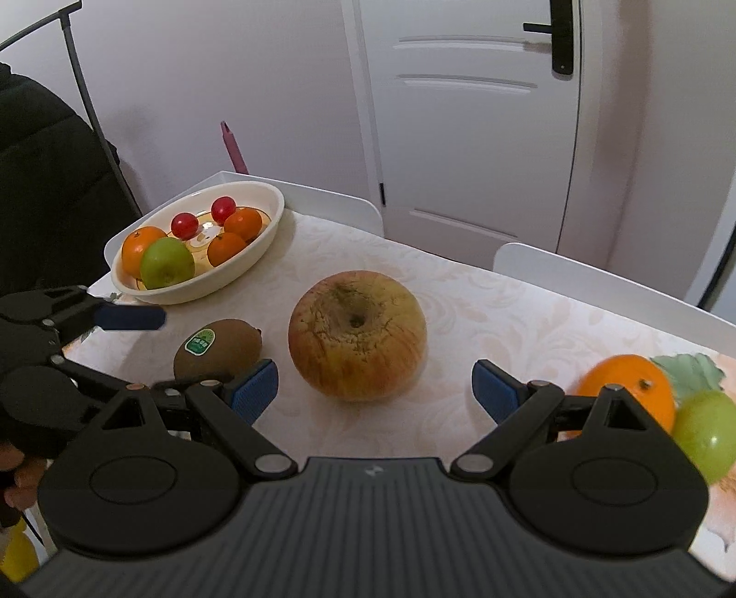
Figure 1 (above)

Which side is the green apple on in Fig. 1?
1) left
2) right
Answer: 1) left
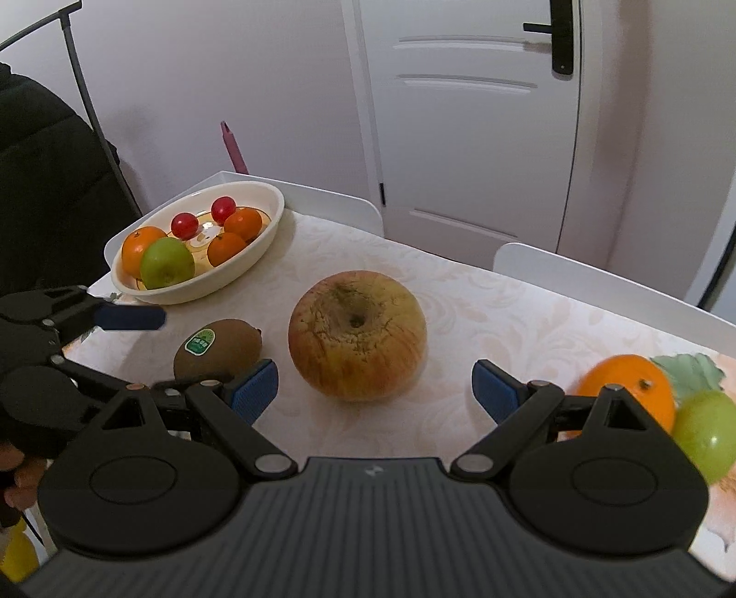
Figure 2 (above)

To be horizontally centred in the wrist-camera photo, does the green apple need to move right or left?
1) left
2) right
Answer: 2) right
